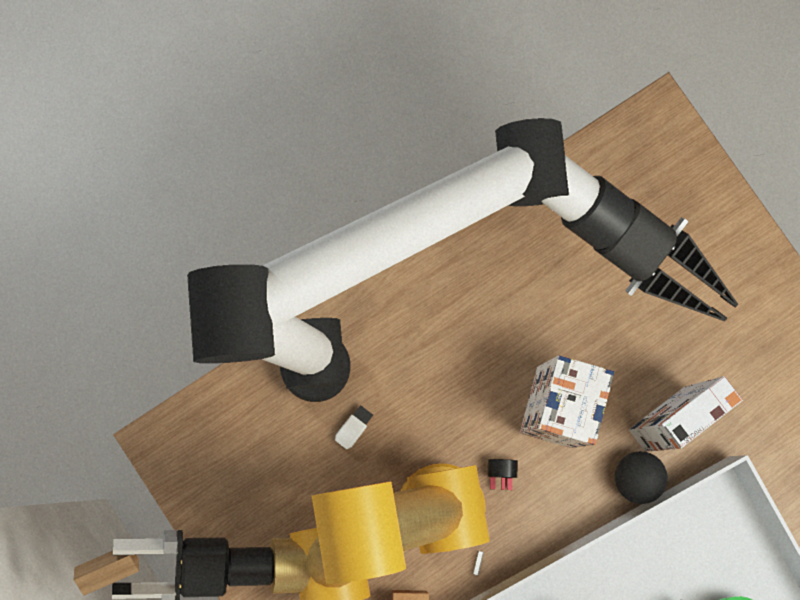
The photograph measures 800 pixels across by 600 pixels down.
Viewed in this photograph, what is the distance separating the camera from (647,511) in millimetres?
1554

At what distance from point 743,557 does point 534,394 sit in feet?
1.136

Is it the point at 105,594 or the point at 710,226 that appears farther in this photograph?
the point at 105,594

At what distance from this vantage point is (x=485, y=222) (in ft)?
5.484

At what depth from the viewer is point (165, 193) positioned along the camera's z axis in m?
2.542

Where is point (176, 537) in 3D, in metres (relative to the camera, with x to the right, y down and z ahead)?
(-0.261, 0.277, 1.469)

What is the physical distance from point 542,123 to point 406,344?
47.4 centimetres

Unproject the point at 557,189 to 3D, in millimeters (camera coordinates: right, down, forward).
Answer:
(156, -110, 1248)

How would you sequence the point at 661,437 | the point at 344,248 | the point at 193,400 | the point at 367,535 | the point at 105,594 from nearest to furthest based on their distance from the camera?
1. the point at 344,248
2. the point at 367,535
3. the point at 661,437
4. the point at 193,400
5. the point at 105,594

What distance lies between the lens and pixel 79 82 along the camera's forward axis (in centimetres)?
256.5

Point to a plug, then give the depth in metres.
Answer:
(353, 427), 1.609 metres

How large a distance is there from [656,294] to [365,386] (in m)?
0.442

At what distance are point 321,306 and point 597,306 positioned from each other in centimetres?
36.4

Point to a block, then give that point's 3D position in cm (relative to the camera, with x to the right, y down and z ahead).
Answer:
(104, 571), at (-34.2, 31.4, 145.8)

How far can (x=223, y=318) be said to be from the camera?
3.380ft

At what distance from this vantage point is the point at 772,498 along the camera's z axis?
5.378 ft

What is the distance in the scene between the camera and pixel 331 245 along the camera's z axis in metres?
1.107

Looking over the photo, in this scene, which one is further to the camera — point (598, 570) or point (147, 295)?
point (147, 295)

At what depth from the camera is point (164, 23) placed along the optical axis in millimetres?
2592
